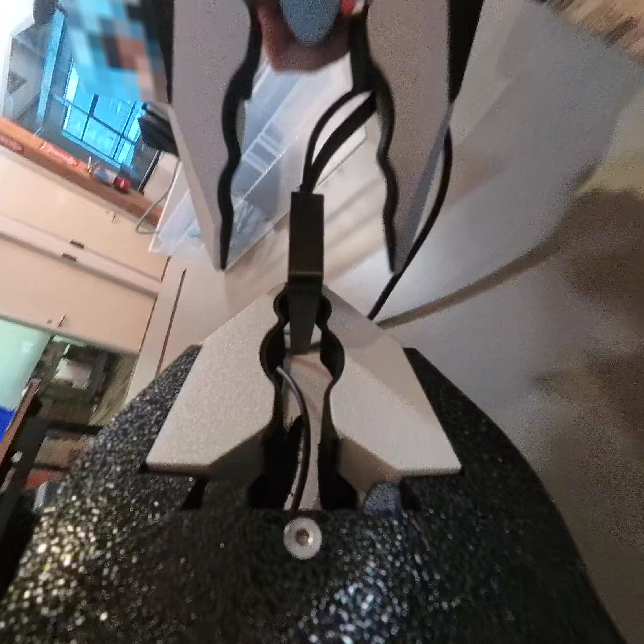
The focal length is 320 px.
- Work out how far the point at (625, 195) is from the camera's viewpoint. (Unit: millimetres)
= 134
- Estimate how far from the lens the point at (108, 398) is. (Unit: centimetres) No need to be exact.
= 417
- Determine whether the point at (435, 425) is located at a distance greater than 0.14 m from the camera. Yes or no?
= no
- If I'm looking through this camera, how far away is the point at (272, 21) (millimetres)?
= 128
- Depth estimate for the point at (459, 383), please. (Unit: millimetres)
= 153
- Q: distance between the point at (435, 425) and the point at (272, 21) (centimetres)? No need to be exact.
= 16
